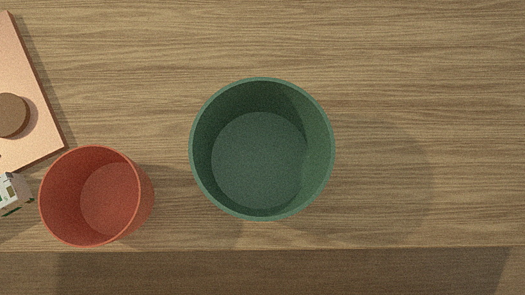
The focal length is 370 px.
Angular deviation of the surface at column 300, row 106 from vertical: 4°
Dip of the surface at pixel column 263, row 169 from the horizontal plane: 0°
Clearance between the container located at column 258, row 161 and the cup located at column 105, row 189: 2.0 in
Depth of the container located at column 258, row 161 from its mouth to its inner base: 3.2 in
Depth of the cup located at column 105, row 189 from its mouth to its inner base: 2.8 in
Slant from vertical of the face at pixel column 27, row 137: 90°
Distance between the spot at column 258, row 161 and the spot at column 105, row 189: 6.9 in
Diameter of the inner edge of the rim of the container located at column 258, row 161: 5.1 in
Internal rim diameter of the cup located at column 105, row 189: 3.7 in
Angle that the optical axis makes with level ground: 79°
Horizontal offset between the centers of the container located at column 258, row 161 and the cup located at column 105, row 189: 6.6 in
